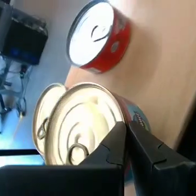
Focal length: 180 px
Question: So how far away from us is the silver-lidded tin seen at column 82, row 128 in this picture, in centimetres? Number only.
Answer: 12.9

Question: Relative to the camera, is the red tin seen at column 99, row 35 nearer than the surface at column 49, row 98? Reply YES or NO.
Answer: YES.

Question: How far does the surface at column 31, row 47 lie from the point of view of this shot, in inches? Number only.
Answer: 101.6

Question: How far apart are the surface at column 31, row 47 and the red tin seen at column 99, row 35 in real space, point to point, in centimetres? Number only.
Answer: 264.1

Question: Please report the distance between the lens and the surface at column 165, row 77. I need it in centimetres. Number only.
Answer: 16.1

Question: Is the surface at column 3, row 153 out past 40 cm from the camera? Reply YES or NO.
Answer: NO.

